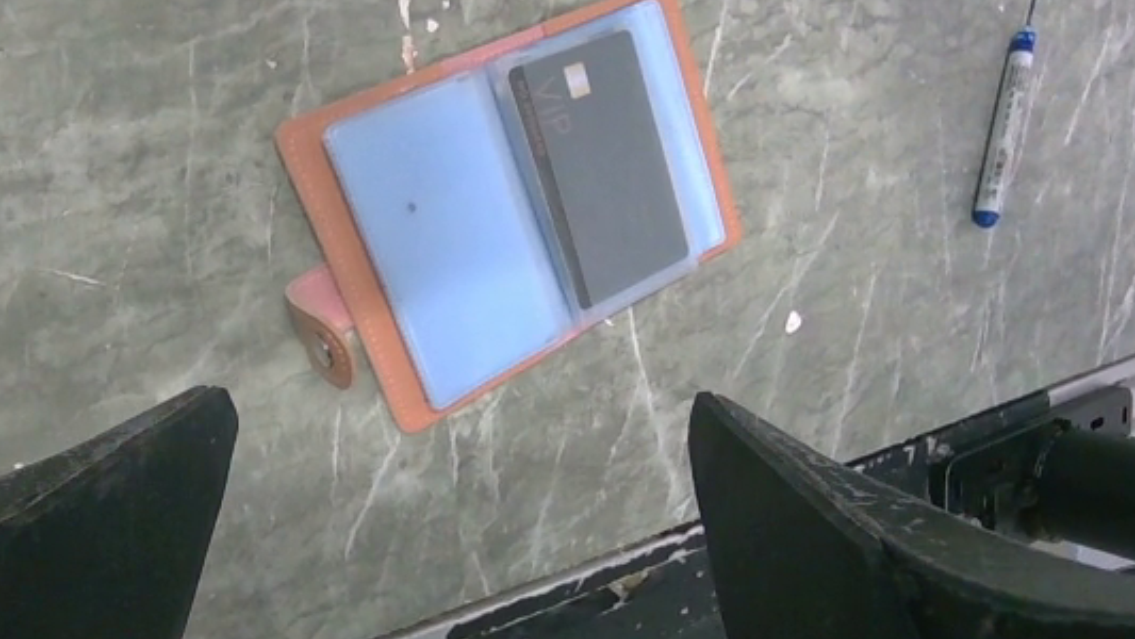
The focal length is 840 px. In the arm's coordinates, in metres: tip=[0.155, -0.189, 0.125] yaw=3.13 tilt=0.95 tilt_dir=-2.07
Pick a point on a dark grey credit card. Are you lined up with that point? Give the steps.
Dark grey credit card: at (582, 96)
Where the gripper would land if it went straight down: (286, 352)
Offset right in the image ~ 0.100 m
Offset up in the image ~ 0.082 m
Image right, in the arm's axes = (cos(yaw), sin(yaw)) = (cos(3.13), sin(3.13)) = (-1.000, 0.012)
Image up, in the arm's axes = (-sin(yaw), cos(yaw)) = (-0.012, -1.000)
Move = offset right * image right + offset up * image up = 0.100 * (-1.000, 0.012) + 0.082 * (-0.012, -1.000) = (-0.101, -0.081) m
Goal = tip + move = (0.155, -0.189) + (-0.101, -0.081) = (0.054, -0.270) m
Length of the move = sqrt((-0.101)**2 + (-0.081)**2) = 0.129 m
Lined up (within 0.02 m)? 0.129 >= 0.02, so no
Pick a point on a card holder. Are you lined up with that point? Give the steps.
Card holder: at (501, 197)
Where the gripper would land if it went straight down: (286, 352)
Offset right in the image ~ 0.068 m
Offset up in the image ~ 0.048 m
Image right, in the arm's axes = (cos(yaw), sin(yaw)) = (cos(3.13), sin(3.13)) = (-1.000, 0.012)
Image up, in the arm's axes = (-sin(yaw), cos(yaw)) = (-0.012, -1.000)
Move = offset right * image right + offset up * image up = 0.068 * (-1.000, 0.012) + 0.048 * (-0.012, -1.000) = (-0.069, -0.047) m
Goal = tip + move = (0.155, -0.189) + (-0.069, -0.047) = (0.086, -0.236) m
Length of the move = sqrt((-0.069)**2 + (-0.047)**2) = 0.083 m
Lined up (within 0.02 m)? 0.083 >= 0.02, so no
